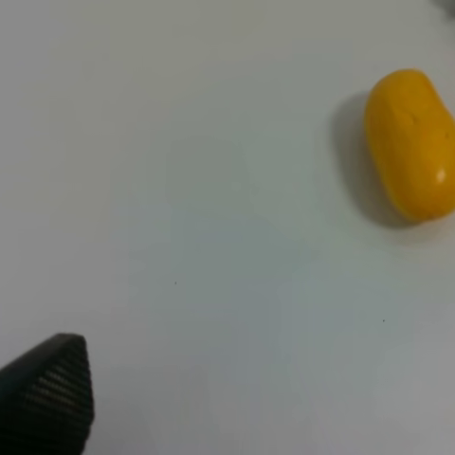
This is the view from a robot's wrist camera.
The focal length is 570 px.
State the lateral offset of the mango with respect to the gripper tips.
Right by 7.3 centimetres.
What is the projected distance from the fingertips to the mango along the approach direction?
24.9 centimetres.
